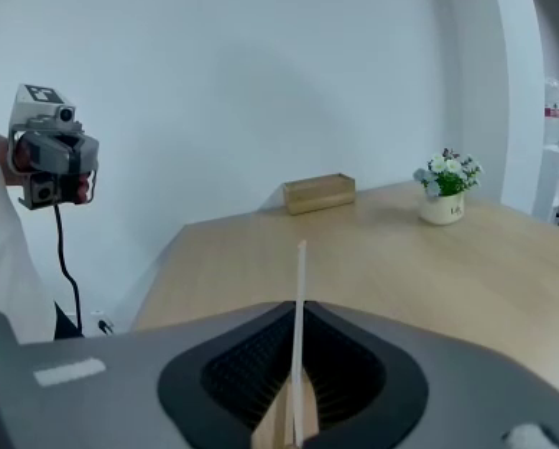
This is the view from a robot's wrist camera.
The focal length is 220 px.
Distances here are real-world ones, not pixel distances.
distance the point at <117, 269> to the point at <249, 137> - 75.2 centimetres
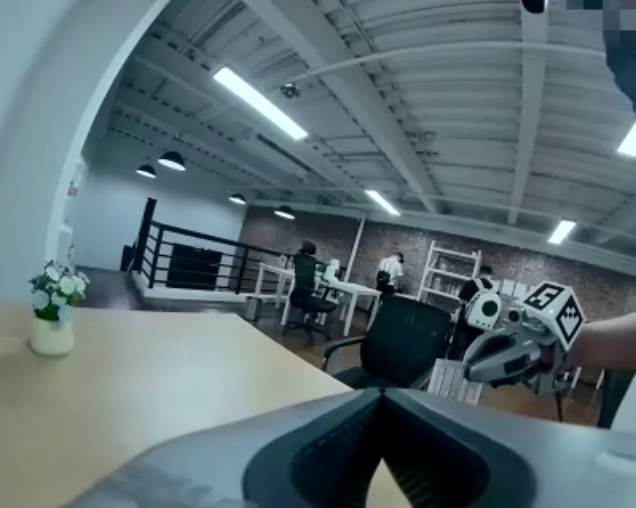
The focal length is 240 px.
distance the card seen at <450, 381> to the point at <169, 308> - 335.3 centimetres
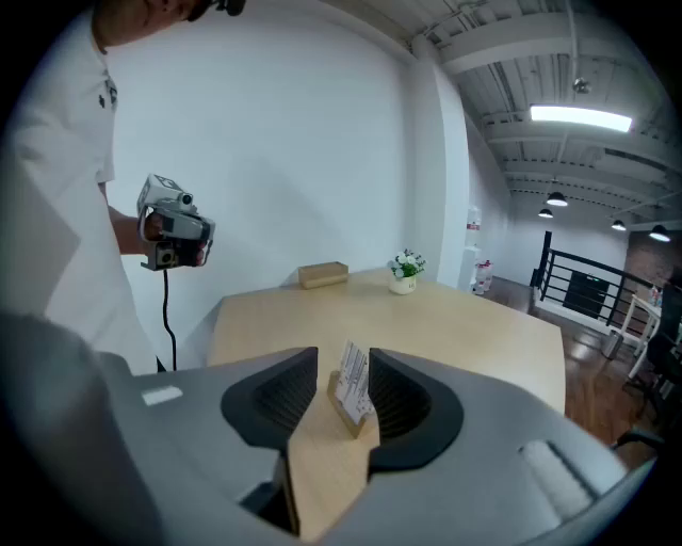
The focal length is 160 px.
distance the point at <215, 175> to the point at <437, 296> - 109.2 centimetres
